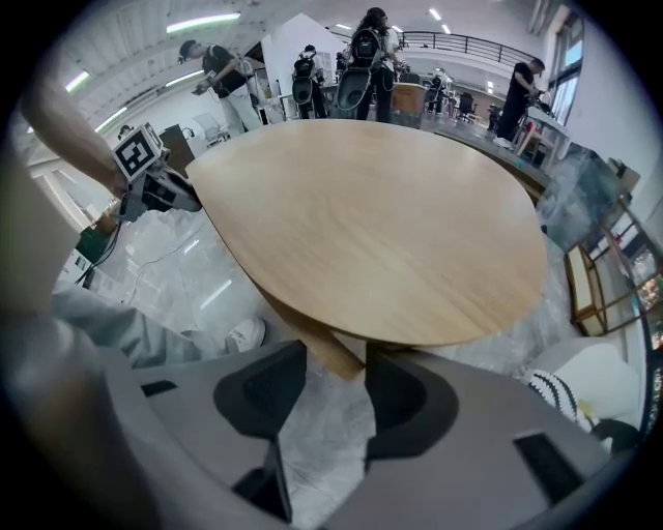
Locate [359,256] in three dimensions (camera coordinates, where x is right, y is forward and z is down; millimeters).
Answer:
(14, 86, -5)

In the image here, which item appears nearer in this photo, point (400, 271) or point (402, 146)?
point (400, 271)

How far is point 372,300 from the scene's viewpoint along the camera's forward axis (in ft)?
0.240

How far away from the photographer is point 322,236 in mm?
95

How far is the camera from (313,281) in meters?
0.080

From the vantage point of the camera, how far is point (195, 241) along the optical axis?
81.7 centimetres

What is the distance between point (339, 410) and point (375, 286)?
0.490 meters

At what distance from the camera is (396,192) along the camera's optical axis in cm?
11.2

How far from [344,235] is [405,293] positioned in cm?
4.9

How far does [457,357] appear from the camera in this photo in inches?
15.43

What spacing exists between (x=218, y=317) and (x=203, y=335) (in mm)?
208

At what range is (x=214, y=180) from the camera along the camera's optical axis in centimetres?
19.5

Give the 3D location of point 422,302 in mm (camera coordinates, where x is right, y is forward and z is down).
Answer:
(43, 71, 18)

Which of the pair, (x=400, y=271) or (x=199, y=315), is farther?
(x=199, y=315)

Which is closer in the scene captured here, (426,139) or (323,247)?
(323,247)

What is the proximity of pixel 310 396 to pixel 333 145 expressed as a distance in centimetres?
58.0

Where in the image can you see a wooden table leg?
[310, 336]

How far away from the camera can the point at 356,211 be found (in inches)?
4.08
